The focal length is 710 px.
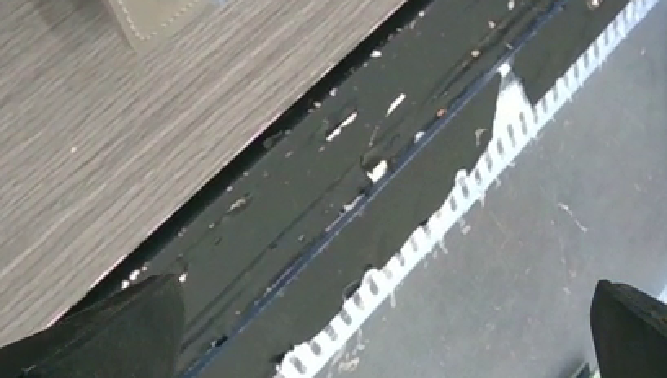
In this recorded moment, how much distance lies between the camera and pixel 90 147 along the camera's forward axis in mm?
247

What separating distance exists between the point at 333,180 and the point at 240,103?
2.64 inches

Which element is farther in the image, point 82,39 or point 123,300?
point 82,39

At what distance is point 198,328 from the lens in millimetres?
306

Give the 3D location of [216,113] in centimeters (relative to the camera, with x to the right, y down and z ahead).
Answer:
(-4.4, -2.9, 27.4)

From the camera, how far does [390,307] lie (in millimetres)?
388

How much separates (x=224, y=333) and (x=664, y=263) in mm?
497

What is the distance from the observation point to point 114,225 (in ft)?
0.86

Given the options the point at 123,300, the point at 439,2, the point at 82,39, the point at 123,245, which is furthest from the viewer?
the point at 439,2

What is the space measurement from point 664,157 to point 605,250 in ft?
0.31

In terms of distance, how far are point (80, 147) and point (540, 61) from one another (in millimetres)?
258

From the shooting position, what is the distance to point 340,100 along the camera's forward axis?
31.1 cm

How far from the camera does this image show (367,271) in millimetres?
360

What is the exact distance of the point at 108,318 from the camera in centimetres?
11.6

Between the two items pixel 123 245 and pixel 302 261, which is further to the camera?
pixel 302 261

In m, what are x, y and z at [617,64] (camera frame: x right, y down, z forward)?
(0.189, -0.083, 0.454)

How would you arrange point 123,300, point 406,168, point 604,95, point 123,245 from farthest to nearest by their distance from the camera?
point 604,95 > point 406,168 > point 123,245 > point 123,300

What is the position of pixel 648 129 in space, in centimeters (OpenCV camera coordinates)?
(24.2, -4.6, 52.1)

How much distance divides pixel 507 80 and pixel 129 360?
11.96 inches

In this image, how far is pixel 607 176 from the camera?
50.6 cm

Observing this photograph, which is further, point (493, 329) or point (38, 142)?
point (493, 329)

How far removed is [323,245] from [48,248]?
125 mm

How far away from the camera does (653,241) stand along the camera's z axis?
24.06 inches
